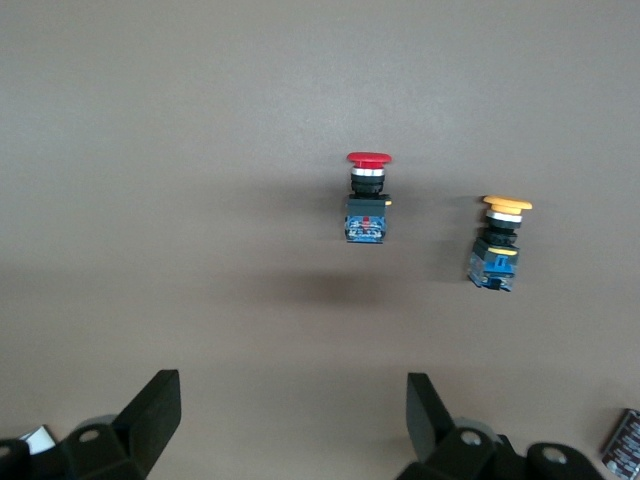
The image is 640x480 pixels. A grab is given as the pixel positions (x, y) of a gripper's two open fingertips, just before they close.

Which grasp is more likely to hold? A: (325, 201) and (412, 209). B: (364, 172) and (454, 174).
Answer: A

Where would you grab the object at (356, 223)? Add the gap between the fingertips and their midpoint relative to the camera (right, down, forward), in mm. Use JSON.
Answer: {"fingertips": [[337, 195], [401, 198]], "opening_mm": 58, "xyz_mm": [43, -40, 354]}

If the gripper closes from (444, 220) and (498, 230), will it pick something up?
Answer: No

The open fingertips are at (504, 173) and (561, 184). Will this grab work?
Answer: No

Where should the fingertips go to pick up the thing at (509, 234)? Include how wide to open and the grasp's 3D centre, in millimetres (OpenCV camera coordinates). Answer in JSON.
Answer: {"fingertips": [[465, 237], [520, 243]], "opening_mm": 50, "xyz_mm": [155, -1, 352]}

